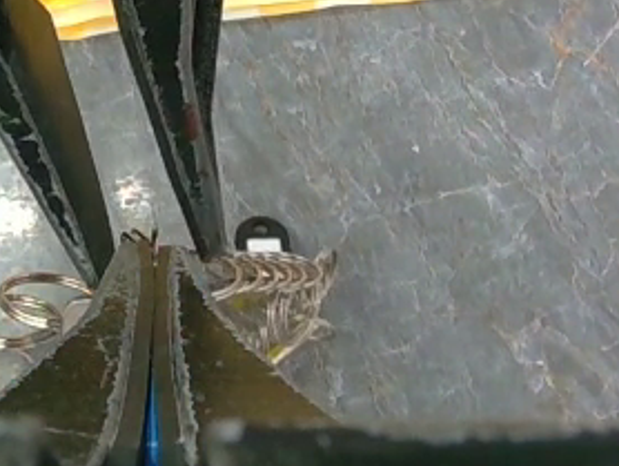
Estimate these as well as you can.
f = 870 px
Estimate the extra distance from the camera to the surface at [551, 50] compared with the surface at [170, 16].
27.8 cm

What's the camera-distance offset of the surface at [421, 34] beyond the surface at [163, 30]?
26.6 cm

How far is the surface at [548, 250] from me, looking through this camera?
38.8 cm

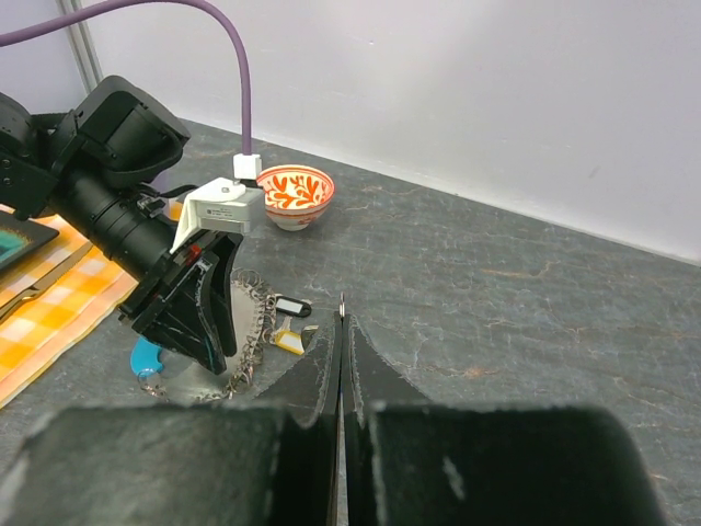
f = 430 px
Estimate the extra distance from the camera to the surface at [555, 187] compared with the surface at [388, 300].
14.8 cm

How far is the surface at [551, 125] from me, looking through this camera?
61.6 cm

